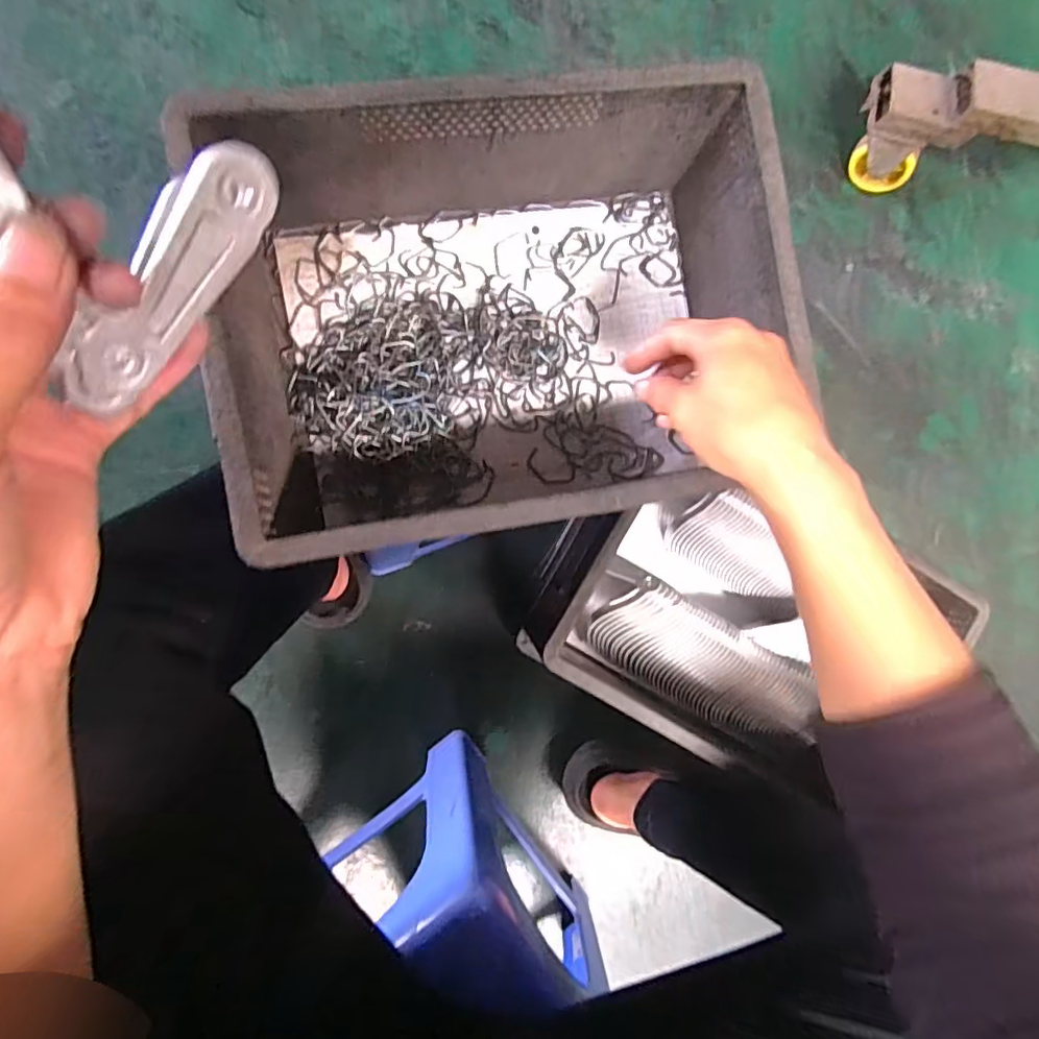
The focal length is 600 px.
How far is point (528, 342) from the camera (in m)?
0.32
